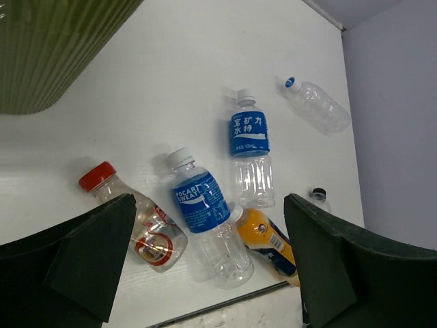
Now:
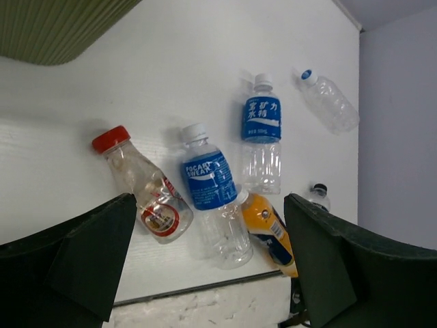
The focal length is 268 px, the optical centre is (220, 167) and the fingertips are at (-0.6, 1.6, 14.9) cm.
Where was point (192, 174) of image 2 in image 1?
[183, 199]
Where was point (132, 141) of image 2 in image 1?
[119, 175]
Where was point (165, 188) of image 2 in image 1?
[157, 216]
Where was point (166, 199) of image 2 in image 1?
[159, 227]
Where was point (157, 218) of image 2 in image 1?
[150, 248]
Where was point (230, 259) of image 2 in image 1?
[231, 278]
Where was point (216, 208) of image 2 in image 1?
[210, 230]
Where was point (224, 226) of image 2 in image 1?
[221, 246]
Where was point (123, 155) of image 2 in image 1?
[110, 191]
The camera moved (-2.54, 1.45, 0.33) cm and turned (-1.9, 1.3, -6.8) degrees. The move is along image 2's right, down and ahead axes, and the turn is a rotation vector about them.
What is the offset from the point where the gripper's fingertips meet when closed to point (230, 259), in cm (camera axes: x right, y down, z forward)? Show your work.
Match in image 1: (231, 278)
Lens distortion: small
Corrected for the turn = (231, 278) rotated by (1.9, -1.3, 6.8) degrees = (212, 268)
Shift in x = 212 − 230 = -18 px
Pixels from centre = 212 − 220 = -8 px
Depth = (focal length × move right − pixels from centre × move ahead) ÷ shift = (268 × (-2.54) − (-8) × 0.33) ÷ (-18) = (-680.72 − (-2.64)) ÷ (-18) = -678.08 ÷ (-18) = 37.7 cm
Right of the camera = (x − centre x) × depth ÷ focal length = (230 − 220) × 37.7 ÷ 268 = 1.4 cm
Down from the camera = (y − centre y) × depth ÷ focal length = (259 − 167) × 37.7 ÷ 268 = 12.9 cm
Offset = (right, down, depth) − fingertips = (1.4, 12.9, 37.7) − (-0.6, 1.6, 14.9) = (2.0, 11.3, 22.8) cm
Between the fingers? no
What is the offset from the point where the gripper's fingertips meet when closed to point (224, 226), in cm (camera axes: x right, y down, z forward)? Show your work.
Match in image 1: (221, 246)
Lens distortion: small
Corrected for the turn = (221, 246) rotated by (1.9, -1.3, 6.8) degrees = (206, 236)
Shift in x = 206 − 224 = -18 px
Pixels from centre = 206 − 220 = -14 px
Depth = (focal length × move right − pixels from centre × move ahead) ÷ shift = (268 × (-2.54) − (-14) × 0.33) ÷ (-18) = (-680.72 − (-4.62)) ÷ (-18) = -676.1 ÷ (-18) = 37.6 cm
Right of the camera = (x − centre x) × depth ÷ focal length = (224 − 220) × 37.6 ÷ 268 = 0.6 cm
Down from the camera = (y − centre y) × depth ÷ focal length = (226 − 167) × 37.6 ÷ 268 = 8.3 cm
Offset = (right, down, depth) − fingertips = (0.6, 8.3, 37.6) − (-0.6, 1.6, 14.9) = (1.2, 6.7, 22.7) cm
Between the fingers? no
